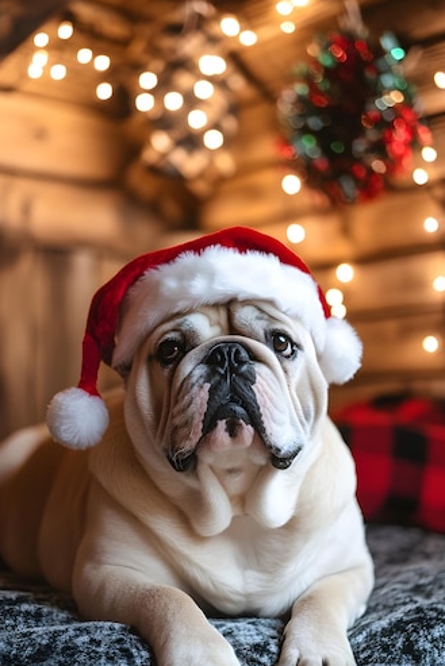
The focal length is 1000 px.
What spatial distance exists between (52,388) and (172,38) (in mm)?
1134

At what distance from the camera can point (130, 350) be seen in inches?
65.3

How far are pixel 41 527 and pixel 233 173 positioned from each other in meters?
1.69

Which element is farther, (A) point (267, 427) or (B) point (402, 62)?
(B) point (402, 62)

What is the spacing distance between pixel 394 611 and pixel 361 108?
144 centimetres

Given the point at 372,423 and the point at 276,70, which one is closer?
the point at 372,423

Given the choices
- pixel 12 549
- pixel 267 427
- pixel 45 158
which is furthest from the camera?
pixel 45 158

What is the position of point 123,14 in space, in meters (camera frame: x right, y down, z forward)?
(-0.30, -0.97, 3.07)

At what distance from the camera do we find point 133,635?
55.3 inches

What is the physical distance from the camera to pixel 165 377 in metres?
1.57

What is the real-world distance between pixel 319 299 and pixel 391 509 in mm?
883

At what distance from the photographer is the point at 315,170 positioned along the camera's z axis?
2.80m

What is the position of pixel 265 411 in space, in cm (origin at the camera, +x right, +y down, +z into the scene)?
(6, 11, 146)

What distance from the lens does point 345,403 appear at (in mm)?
3029

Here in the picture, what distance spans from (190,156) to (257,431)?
1810mm

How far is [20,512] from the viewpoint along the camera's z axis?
6.92 feet

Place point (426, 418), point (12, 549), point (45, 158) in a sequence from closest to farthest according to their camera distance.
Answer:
point (12, 549), point (426, 418), point (45, 158)

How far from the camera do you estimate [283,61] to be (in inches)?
118

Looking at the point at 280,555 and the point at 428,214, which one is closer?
the point at 280,555

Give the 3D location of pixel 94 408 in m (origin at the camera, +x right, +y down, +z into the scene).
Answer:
(-0.21, 0.13, 1.65)

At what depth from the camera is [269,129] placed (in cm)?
318

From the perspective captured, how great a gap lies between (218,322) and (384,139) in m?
1.20

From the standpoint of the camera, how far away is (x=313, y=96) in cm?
273
